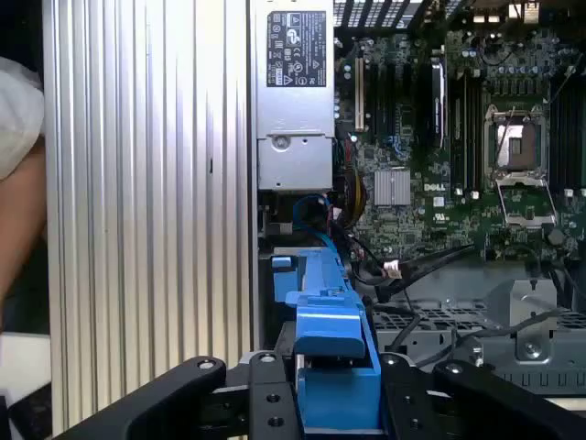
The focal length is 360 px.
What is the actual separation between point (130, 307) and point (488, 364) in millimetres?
432

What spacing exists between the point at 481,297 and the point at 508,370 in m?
0.110

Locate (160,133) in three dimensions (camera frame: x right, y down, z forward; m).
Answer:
(-0.173, -0.117, 0.468)

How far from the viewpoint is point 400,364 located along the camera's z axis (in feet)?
0.359

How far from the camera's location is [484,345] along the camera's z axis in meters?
0.375

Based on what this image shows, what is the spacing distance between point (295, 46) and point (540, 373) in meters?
0.405

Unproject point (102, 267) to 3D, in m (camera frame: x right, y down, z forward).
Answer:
(-0.252, 0.057, 0.473)

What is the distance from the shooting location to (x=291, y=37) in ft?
0.981

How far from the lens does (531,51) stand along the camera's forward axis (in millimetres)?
438

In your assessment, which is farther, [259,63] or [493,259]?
[493,259]

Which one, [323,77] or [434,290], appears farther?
[434,290]

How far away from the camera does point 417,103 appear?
441mm

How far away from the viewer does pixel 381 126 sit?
0.443 meters

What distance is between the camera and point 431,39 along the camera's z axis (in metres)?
0.432

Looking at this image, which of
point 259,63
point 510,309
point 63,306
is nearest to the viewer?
point 259,63

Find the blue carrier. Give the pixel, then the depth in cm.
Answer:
[330,316], 11.1 cm

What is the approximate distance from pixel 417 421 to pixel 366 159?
0.388 metres

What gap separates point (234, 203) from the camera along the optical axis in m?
0.471
